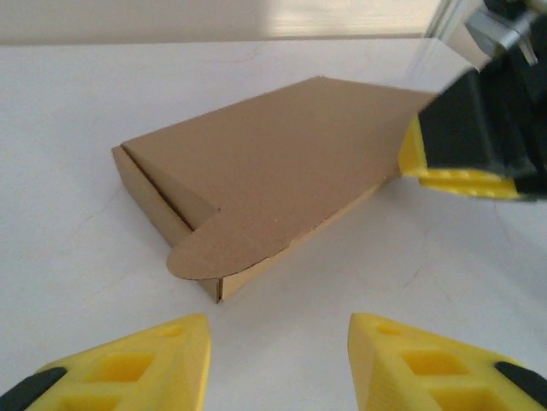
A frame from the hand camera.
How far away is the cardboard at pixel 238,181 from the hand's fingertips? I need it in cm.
Distance is 14.4 cm.
